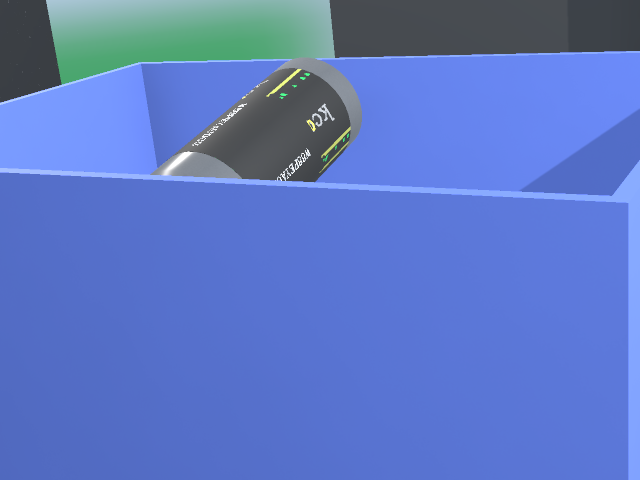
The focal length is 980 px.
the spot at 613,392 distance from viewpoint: 0.30 m
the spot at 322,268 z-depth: 0.34 m
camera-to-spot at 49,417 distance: 0.43 m
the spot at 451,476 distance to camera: 0.34 m
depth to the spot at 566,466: 0.32 m
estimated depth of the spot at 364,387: 0.35 m
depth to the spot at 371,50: 0.81 m
